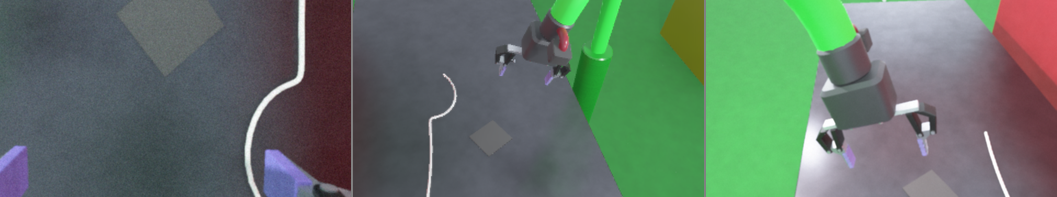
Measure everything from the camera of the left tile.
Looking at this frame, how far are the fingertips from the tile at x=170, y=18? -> Something like 0.17 m.
